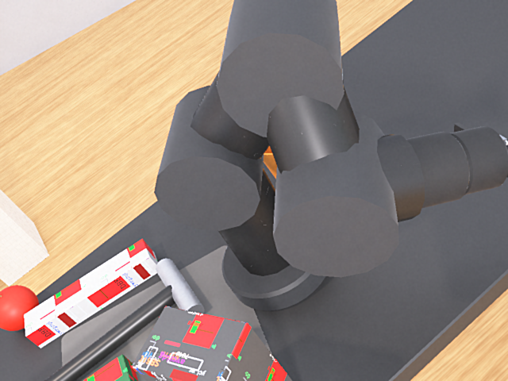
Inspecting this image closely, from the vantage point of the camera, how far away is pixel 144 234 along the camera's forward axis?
0.912 metres

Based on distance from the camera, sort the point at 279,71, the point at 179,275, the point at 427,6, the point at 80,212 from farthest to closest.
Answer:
the point at 80,212 → the point at 427,6 → the point at 179,275 → the point at 279,71

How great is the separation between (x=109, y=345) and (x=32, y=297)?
0.185m

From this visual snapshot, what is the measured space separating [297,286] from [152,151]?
1.730 m

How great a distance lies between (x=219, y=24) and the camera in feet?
9.457

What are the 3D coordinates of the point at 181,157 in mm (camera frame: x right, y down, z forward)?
(-70, -32, 555)

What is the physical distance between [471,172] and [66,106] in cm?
271.4

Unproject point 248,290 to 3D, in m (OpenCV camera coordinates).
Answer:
(-0.006, 0.121, 0.697)

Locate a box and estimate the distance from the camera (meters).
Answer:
[90, 294], 0.813 meters

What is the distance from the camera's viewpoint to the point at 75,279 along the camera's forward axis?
906mm

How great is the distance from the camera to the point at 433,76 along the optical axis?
0.888m

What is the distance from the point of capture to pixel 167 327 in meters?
0.539

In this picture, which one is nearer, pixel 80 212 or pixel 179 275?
pixel 179 275

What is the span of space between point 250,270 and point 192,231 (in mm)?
190

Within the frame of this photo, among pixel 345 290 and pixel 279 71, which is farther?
pixel 345 290

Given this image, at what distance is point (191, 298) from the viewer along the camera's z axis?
2.432 ft

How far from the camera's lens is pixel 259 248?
667 millimetres

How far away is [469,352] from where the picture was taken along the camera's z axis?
4.067 feet
